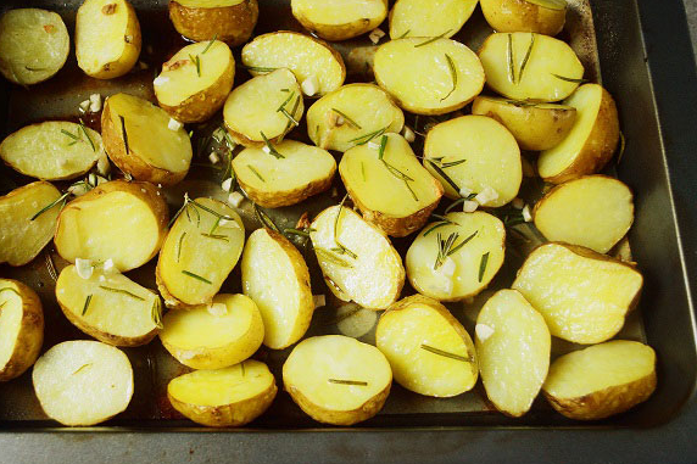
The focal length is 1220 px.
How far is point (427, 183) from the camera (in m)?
0.588
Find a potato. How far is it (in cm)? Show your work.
Position in the image: (579, 291)
Opposite edges: (519, 269), (629, 309)
Apparent size = √((629 − 519)² + (309 − 269)²) = 117 px
True size ≈ 5.5 cm
Distance from the camera = focal length × true size / apparent size = 1220 × 5.5 / 117 = 57.4 cm
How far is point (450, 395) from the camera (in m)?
0.562
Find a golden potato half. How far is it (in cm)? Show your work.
Position in the image: (601, 380)
Opposite edges: (546, 395), (656, 363)
Apparent size = √((656 − 546)² + (395 − 363)²) = 115 px
True size ≈ 5.2 cm
Distance from the camera = focal length × true size / apparent size = 1220 × 5.2 / 115 = 55.2 cm
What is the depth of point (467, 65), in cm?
60.8
